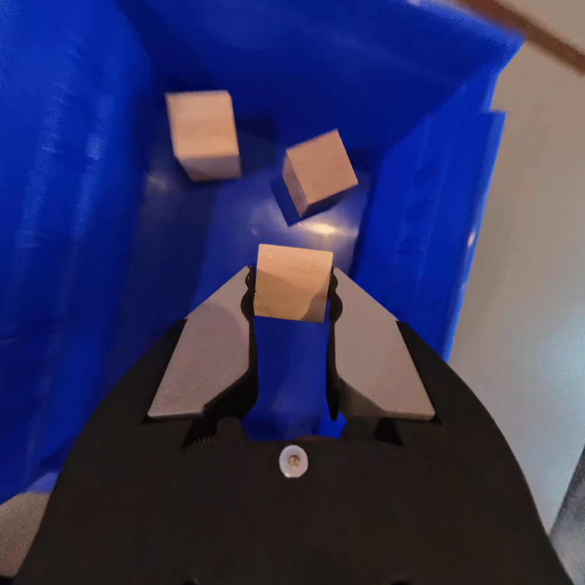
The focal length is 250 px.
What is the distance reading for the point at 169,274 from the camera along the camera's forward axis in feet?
0.64

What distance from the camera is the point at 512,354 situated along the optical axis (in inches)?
9.48

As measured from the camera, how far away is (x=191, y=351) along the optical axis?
7.9 centimetres

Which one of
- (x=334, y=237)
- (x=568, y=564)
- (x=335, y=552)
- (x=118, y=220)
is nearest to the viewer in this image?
(x=335, y=552)

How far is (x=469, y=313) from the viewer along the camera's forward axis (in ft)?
0.76

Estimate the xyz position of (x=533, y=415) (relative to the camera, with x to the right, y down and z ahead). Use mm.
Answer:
(243, 124, 248)

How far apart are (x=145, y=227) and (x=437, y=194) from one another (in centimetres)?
20.5

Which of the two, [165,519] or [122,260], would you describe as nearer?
[165,519]

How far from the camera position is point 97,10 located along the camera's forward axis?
12.4 cm

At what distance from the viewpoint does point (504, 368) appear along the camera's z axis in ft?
0.79

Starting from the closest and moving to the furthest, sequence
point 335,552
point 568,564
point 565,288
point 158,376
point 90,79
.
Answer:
point 335,552
point 158,376
point 90,79
point 565,288
point 568,564

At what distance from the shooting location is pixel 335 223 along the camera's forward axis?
0.21 m

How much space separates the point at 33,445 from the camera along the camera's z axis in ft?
0.47

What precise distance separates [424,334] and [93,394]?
23.2 cm

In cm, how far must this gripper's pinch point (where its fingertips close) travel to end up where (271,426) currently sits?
14.5

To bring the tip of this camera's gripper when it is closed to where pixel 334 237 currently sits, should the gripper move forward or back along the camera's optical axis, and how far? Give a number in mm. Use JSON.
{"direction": "forward", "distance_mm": 60}

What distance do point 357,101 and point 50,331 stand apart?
0.767 feet

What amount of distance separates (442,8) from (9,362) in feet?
0.86

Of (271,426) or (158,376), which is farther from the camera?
(271,426)

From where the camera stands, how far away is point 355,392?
2.66 inches

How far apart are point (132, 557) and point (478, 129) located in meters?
0.19

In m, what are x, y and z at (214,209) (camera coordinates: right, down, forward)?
(-0.062, -0.067, 0.198)

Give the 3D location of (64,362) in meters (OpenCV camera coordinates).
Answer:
(-0.140, 0.043, 0.151)

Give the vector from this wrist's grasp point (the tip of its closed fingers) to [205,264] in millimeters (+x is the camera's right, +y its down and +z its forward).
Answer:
(-70, -8, 46)

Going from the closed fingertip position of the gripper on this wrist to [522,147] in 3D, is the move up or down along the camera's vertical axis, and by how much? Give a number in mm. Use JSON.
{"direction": "up", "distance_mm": 122}

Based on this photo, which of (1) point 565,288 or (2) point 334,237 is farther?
(1) point 565,288

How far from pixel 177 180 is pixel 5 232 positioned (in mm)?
112
